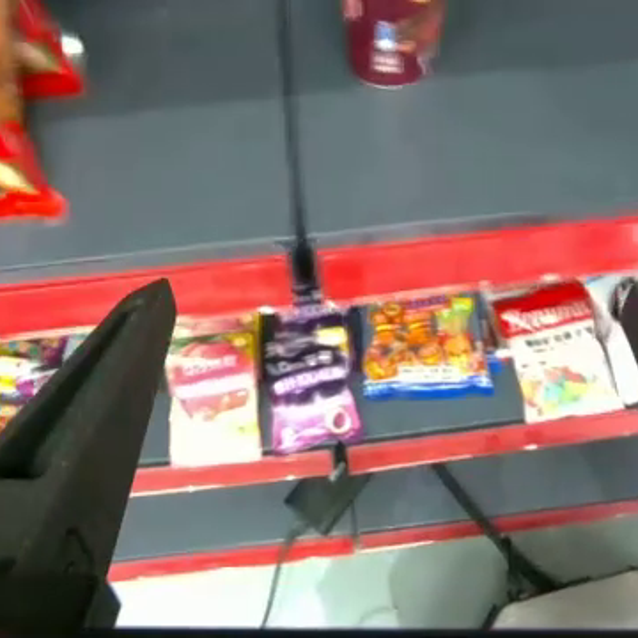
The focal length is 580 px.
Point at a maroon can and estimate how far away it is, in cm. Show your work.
Position in the image: (392, 52)
Edge pixels: (348, 43), (438, 43)
Span in pixels = 438 − 348 = 90 px
Physical span ≈ 6.3 cm
Depth = focal length × physical span ÷ span in pixels = 580 × 6.3 ÷ 90 = 40.6 cm
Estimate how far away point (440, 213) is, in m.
0.355
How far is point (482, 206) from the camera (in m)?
0.357
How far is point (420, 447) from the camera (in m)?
0.713
